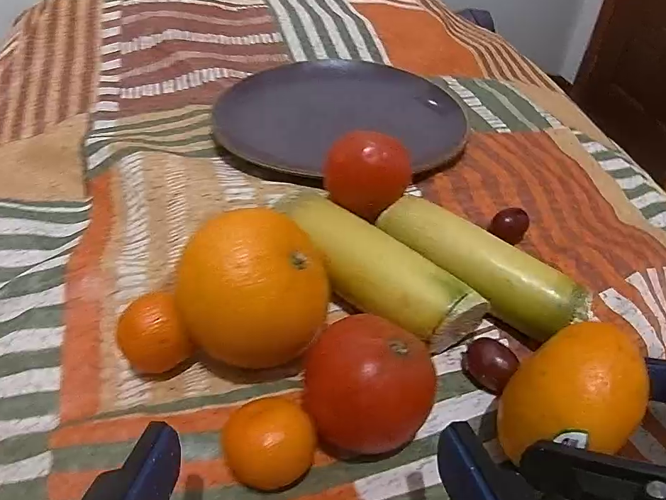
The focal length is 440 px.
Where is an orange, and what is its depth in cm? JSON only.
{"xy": [252, 287], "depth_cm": 15.8}
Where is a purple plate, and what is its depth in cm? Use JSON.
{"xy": [280, 117], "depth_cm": 30.6}
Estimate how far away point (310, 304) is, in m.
0.171
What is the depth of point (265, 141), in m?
0.284
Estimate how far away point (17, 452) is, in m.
0.152
